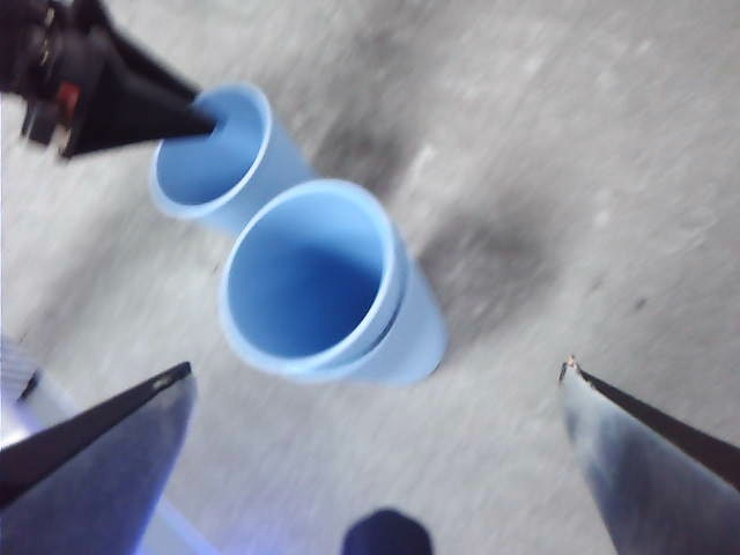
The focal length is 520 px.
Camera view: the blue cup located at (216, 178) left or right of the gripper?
Left

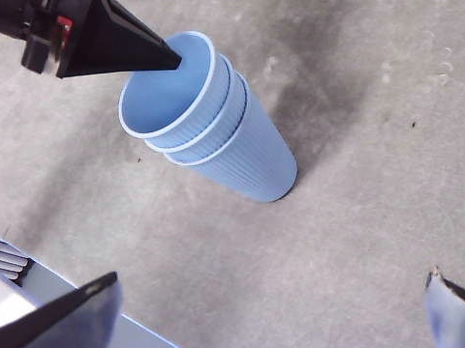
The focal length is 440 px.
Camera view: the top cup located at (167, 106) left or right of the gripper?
Left

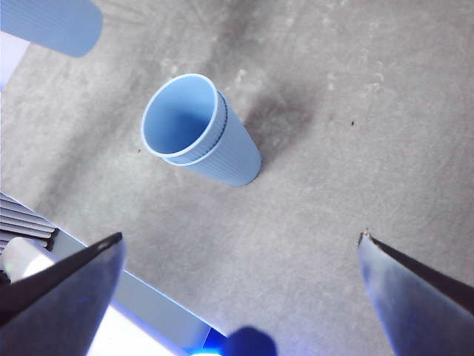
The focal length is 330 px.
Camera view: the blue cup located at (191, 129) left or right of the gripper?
Left

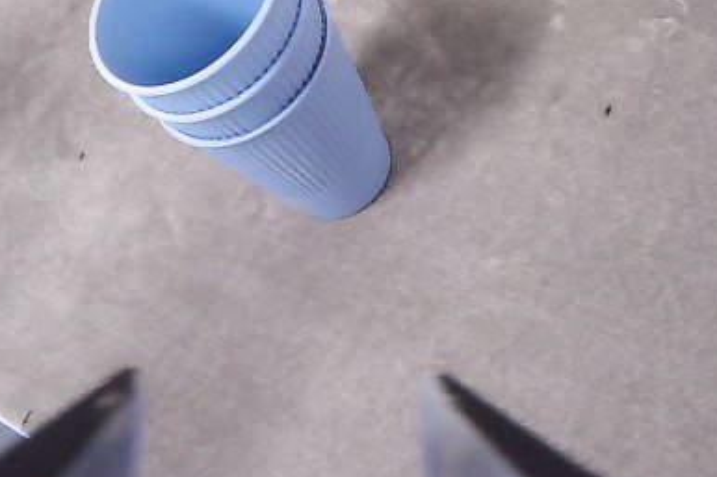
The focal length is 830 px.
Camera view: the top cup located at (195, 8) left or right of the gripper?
Left

